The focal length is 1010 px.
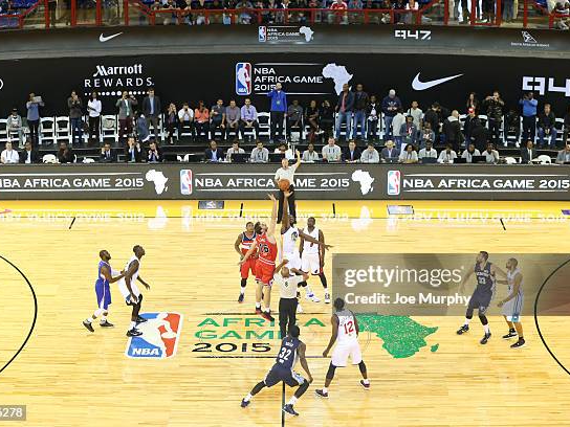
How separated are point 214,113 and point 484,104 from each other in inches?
328

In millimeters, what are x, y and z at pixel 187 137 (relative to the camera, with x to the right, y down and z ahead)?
(-3072, -2382, 31673)

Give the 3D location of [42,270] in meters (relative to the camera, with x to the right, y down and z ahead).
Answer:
(-5.50, 1.30, 22.88)

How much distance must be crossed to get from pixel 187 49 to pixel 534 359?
644 inches

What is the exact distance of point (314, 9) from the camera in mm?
30714

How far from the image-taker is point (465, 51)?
30683mm

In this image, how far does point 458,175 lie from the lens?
28.2 meters

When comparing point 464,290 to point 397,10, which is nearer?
point 464,290

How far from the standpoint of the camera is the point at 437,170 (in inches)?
1108

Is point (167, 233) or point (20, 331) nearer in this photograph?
point (20, 331)

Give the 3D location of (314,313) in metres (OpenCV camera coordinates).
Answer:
(0.60, 2.02, 20.44)

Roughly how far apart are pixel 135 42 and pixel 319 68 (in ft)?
18.8

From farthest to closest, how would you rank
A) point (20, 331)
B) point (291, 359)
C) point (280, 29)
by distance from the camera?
1. point (280, 29)
2. point (20, 331)
3. point (291, 359)

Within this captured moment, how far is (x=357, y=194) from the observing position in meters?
28.4

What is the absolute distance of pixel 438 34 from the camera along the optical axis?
3066 centimetres

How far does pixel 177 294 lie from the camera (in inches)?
843

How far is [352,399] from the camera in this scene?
17.0 m

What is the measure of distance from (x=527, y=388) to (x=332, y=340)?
3623 mm

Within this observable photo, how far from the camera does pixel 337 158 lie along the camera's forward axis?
28.6 meters

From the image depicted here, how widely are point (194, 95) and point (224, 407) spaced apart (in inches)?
674

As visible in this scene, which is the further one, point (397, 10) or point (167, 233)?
point (397, 10)

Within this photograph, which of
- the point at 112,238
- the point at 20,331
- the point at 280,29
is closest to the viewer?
the point at 20,331

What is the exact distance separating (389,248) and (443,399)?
7323mm
